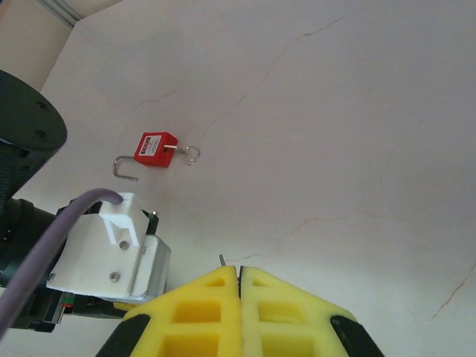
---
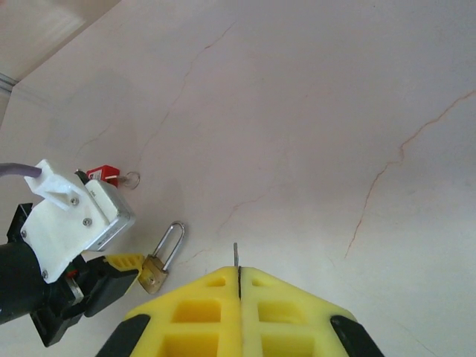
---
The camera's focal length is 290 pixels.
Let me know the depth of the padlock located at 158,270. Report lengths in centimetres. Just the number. 28.4
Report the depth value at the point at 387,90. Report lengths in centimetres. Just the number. 22.0
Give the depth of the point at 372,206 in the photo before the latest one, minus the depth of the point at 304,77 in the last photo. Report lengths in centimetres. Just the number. -4.5
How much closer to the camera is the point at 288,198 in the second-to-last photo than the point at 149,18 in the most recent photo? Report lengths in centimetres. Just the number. 20.1
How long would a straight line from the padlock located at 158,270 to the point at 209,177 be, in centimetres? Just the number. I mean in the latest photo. 10.4
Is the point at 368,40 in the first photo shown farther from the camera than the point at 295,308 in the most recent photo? Yep.
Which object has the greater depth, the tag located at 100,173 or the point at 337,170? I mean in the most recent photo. tag located at 100,173
